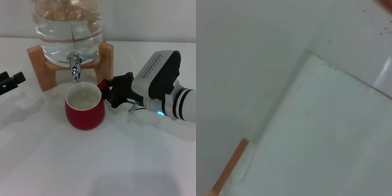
Question: How far from the spot at column 202, row 188 is the jar located at column 384, row 166 in centimetres? Round it.
Answer: 22 cm

Question: Tell me the distance from the viewpoint to the jar located at column 384, row 166. Measure in centimetres. Round it.
Answer: 28 cm

Question: Where along the depth axis is the spot at column 232, row 111, counting from the camera in centimetres? Round it.
Answer: 43 cm

